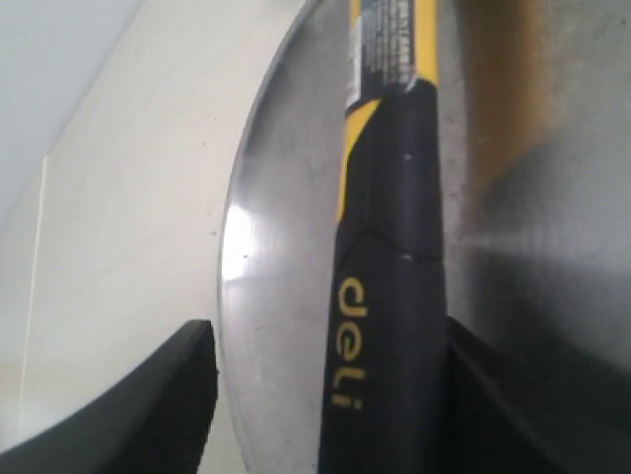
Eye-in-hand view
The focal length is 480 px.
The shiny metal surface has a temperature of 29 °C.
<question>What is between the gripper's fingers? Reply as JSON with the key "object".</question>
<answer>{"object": "long black and yellow item"}</answer>
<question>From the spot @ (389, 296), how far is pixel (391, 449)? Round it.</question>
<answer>3 cm.</answer>
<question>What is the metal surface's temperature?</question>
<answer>The metal surface's temperature is 29 °C.</answer>
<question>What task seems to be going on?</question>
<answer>Picking up or placing an item</answer>
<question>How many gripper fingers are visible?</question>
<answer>Two gripper fingers are visible.</answer>
